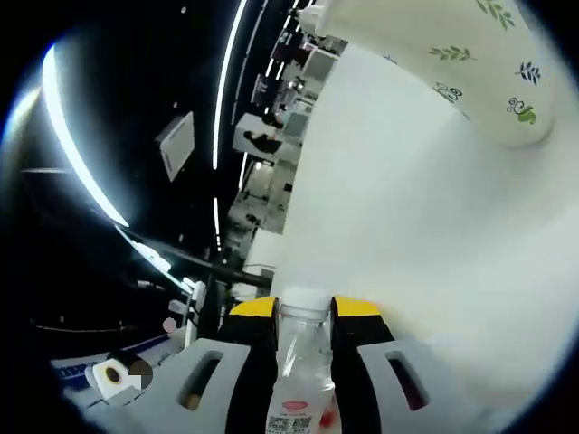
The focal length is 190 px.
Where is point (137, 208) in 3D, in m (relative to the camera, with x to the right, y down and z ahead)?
(-2.636, -0.042, 2.296)

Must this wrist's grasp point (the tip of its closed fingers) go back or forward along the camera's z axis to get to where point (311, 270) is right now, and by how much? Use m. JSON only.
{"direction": "forward", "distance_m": 0.087}

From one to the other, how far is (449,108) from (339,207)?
145mm

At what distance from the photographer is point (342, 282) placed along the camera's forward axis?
0.470ft

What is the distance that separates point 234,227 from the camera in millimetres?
5151

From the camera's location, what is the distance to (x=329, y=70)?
1.74 m

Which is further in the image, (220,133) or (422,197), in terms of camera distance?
(220,133)

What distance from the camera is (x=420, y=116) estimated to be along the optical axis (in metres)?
0.10

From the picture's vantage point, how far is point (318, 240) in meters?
0.23

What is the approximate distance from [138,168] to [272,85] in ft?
8.32

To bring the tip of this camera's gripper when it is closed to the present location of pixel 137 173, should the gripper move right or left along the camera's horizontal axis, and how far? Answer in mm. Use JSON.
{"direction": "left", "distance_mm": 2424}

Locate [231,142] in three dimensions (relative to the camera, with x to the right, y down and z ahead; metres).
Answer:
(-2.175, -2.181, 5.543)

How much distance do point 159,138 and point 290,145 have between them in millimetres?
2203

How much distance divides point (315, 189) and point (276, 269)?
0.21 metres

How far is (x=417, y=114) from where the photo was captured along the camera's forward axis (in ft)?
0.35

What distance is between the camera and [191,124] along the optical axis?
2.73 m

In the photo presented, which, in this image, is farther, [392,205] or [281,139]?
[281,139]

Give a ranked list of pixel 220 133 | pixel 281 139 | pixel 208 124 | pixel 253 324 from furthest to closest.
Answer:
pixel 220 133, pixel 208 124, pixel 281 139, pixel 253 324

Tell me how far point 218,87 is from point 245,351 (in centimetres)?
455.2

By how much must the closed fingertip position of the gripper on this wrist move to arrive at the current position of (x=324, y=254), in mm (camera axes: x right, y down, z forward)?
(15, -9, 71)

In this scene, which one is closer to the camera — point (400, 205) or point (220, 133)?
point (400, 205)

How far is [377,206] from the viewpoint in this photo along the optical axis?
13.2 centimetres

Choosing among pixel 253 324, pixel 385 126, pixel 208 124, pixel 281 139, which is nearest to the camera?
pixel 253 324

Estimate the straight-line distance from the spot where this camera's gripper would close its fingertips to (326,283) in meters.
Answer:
0.05

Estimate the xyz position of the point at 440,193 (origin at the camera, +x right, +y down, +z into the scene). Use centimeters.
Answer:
(7.1, -0.9, 7.8)

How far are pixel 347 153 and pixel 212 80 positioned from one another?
162.17 inches

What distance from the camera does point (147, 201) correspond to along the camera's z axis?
2.51 meters
